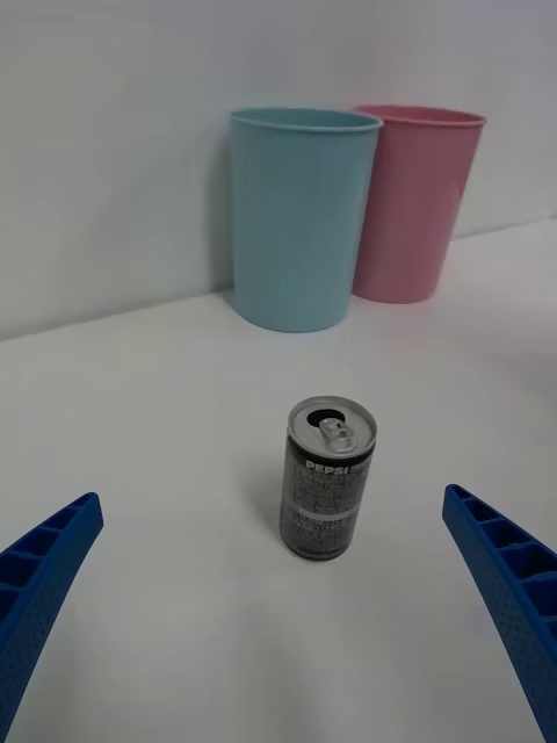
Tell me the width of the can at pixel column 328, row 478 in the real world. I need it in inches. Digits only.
2.0

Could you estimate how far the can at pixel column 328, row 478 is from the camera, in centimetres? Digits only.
25.7

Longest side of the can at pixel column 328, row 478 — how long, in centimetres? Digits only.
11.1

